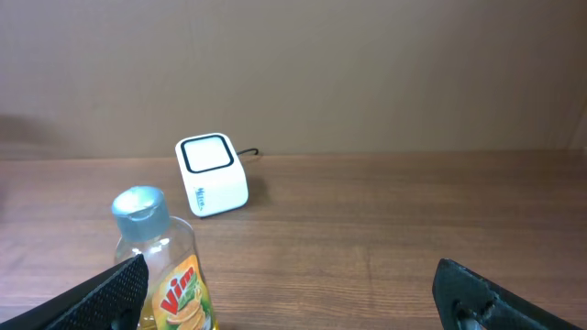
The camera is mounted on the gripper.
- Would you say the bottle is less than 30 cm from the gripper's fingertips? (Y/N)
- Y
